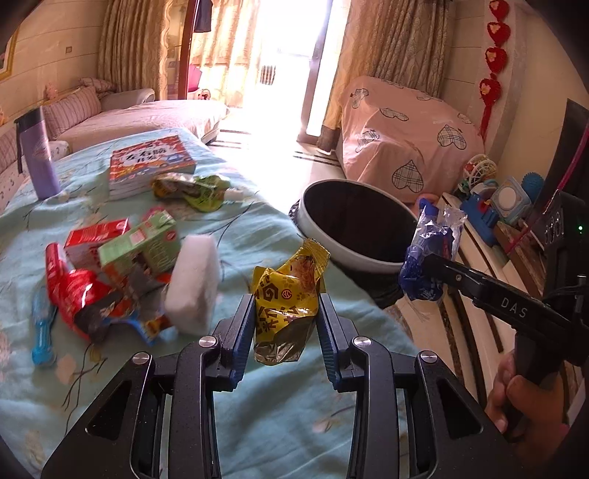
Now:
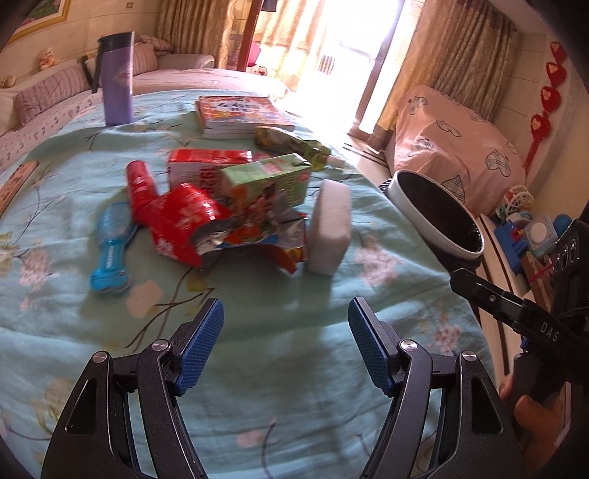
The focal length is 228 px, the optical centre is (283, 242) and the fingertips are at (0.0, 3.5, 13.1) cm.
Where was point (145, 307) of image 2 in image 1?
[67, 376]
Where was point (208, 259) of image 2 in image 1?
[99, 334]
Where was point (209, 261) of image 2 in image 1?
[100, 336]
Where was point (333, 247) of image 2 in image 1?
[181, 316]
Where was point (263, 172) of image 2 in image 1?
[129, 244]
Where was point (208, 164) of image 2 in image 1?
[92, 243]
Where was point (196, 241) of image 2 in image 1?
[88, 321]
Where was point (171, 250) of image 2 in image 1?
[73, 329]
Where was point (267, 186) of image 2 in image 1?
[133, 258]
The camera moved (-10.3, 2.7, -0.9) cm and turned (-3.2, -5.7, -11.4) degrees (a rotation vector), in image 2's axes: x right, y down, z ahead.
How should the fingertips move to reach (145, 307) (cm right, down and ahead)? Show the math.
Match in image 1: (67, 376)
Lens distortion: too large to triangulate
Estimated depth ~ 13.7 cm
Right of the camera ~ -9.9 cm
Down from the camera ~ 4.7 cm
From the fingertips = (right, down, depth) - fingertips = (-9.9, 4.7, 13.7) - (0.0, 3.5, 13.1) = (-9.9, 1.2, 0.6) cm
Would closing now pinch that exact spot? no
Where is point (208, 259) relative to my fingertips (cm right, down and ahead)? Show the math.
Match in image 1: (99, 334)
Lens distortion: too large to triangulate
Estimated depth ~ 16.4 cm
Right of the camera ~ -5.7 cm
Down from the camera ~ 1.3 cm
From the fingertips = (right, down, depth) - fingertips = (-5.7, 1.3, 16.4) - (0.0, 3.5, 13.1) = (-5.7, -2.2, 3.3) cm
Would closing now pinch that exact spot? no
